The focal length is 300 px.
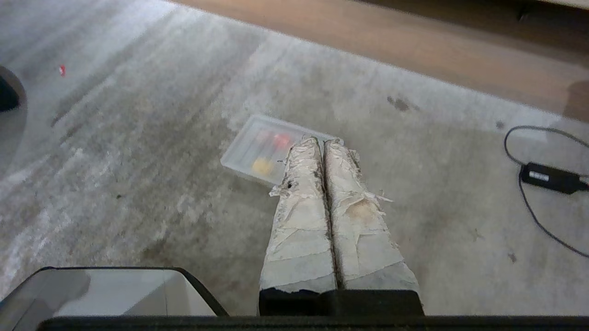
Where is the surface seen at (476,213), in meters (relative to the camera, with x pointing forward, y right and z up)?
(0.707, 0.443, -0.113)

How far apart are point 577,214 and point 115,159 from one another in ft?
4.012

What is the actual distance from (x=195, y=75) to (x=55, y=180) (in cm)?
52.7

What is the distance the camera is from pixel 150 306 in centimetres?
42.5

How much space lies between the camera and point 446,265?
651mm

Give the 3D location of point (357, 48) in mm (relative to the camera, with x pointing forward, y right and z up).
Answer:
(1041, 224, 416)

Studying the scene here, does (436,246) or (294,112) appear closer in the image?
(436,246)

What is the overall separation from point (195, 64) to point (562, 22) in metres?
1.320

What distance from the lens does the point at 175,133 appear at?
2.950 ft

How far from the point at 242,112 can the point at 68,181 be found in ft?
1.752

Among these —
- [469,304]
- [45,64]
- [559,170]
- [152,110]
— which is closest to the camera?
[469,304]

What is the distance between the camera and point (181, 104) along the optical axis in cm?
96.1

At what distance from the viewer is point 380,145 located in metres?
0.823

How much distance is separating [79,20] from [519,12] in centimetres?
177.3

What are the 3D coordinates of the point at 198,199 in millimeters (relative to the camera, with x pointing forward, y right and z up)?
(782, -252, -87)

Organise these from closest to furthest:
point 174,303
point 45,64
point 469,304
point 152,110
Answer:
point 174,303 < point 469,304 < point 152,110 < point 45,64

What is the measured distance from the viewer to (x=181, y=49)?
1.108 meters

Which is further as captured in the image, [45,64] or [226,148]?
[45,64]

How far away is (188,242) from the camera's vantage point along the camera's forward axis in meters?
0.724

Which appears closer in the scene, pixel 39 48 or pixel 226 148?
pixel 226 148

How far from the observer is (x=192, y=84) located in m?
1.006

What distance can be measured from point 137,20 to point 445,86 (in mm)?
1230

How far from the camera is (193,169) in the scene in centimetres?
82.8
